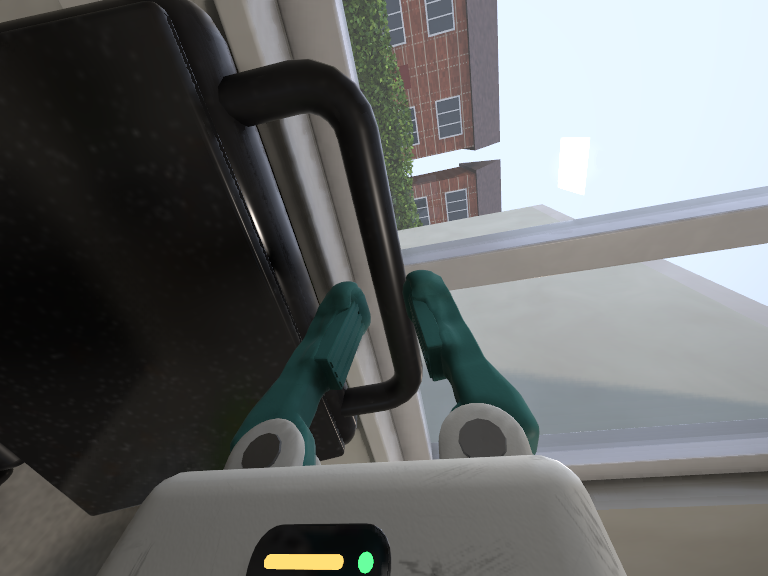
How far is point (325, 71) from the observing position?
12.9cm

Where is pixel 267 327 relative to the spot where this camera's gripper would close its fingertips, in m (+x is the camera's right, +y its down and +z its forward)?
(-0.070, 0.019, 0.046)

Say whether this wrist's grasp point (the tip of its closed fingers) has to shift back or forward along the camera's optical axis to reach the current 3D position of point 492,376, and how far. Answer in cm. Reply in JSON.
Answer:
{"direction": "back", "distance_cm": 5.0}

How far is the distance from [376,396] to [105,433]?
0.182m

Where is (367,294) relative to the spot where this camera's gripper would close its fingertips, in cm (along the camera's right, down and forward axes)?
(-2.5, 0.5, 28.5)

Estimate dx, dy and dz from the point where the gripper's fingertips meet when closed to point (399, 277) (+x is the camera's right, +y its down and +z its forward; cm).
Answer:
(0.8, -1.1, 5.2)

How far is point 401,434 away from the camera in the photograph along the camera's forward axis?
54.2 centimetres

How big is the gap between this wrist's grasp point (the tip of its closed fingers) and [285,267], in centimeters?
7.6

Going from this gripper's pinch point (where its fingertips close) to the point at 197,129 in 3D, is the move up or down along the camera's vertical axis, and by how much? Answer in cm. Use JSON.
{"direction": "up", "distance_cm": 7.3}

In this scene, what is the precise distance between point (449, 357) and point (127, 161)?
0.159 metres

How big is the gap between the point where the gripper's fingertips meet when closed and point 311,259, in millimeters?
198

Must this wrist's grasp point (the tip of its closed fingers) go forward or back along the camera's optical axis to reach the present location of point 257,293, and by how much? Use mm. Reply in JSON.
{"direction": "forward", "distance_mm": 36}

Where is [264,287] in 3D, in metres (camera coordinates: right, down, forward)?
(-0.066, 0.000, 0.158)

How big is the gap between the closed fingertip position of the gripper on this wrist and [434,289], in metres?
0.026

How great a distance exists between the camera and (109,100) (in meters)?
0.117

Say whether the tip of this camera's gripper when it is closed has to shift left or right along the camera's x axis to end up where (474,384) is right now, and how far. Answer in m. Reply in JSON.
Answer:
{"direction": "right", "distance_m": 0.022}

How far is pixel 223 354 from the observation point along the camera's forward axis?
0.173 metres

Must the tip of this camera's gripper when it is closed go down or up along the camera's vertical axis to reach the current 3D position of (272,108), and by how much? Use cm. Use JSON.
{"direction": "up", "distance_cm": 8.9}

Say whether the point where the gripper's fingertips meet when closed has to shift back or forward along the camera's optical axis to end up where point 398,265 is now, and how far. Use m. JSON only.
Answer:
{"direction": "forward", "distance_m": 0.049}

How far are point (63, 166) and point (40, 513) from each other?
13.94 inches
